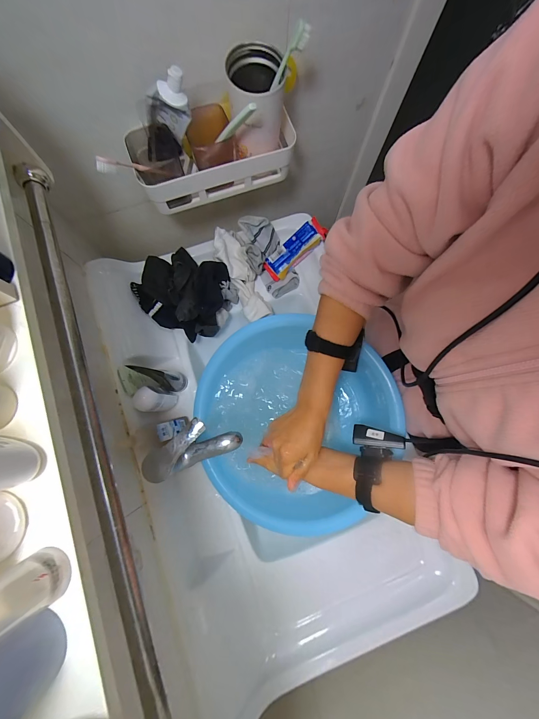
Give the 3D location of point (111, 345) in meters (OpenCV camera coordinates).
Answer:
(-0.295, -0.026, 0.516)

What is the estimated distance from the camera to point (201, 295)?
1.675 ft

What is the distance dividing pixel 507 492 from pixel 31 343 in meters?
0.411

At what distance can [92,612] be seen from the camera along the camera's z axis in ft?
0.542

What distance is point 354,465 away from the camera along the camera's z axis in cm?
38.1

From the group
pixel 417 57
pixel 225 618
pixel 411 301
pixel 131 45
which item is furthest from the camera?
pixel 417 57

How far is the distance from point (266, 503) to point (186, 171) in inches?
24.62

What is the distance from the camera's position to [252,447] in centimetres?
54.6

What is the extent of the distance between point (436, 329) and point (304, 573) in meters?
0.502

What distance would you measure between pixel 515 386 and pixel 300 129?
0.571 m

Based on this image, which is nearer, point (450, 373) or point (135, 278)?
point (450, 373)

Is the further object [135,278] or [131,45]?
[135,278]

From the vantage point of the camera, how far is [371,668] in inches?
20.00

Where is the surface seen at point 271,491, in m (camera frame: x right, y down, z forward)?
(0.003, 0.250, 0.524)

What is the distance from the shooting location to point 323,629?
475mm

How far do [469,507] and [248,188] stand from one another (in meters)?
0.541

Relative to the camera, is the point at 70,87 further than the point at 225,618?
No

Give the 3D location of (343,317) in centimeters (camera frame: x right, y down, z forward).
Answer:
(9.4, -5.3, 35.1)

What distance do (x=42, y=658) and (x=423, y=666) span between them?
638 mm

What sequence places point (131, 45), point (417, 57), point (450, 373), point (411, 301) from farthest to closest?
point (417, 57), point (131, 45), point (411, 301), point (450, 373)

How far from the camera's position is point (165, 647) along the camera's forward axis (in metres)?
0.405

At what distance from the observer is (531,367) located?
0.204 meters

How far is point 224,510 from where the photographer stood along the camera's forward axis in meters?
0.534
